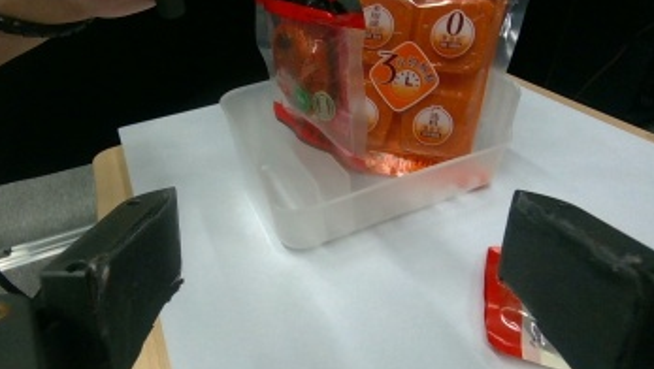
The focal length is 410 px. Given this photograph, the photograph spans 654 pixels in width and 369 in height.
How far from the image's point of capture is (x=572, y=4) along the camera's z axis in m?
1.349

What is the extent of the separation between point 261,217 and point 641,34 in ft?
4.724

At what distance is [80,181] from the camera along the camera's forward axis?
151.0cm

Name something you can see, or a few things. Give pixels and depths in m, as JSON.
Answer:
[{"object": "orange bag", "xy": [434, 72], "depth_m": 0.372}, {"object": "held packet", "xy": [315, 72], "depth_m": 0.252}, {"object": "bin", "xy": [325, 217], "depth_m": 0.314}]

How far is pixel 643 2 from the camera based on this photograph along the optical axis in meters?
1.264

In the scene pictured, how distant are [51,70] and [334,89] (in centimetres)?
120.8

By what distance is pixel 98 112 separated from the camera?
1.236 m

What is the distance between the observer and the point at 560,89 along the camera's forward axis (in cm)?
149.1

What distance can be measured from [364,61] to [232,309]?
0.806ft

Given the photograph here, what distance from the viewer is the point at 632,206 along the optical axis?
1.198 feet

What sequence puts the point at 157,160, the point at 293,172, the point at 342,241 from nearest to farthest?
the point at 342,241 → the point at 293,172 → the point at 157,160

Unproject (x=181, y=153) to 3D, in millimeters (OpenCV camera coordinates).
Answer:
(-168, -36, 464)

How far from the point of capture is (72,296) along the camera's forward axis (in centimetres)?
5.9

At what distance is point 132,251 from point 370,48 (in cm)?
34.3

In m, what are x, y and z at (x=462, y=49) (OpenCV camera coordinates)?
(0.116, -0.116, 0.363)

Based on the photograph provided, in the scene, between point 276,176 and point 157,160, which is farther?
point 157,160

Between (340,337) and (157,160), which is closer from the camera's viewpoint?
(340,337)

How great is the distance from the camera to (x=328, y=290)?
30.3 centimetres
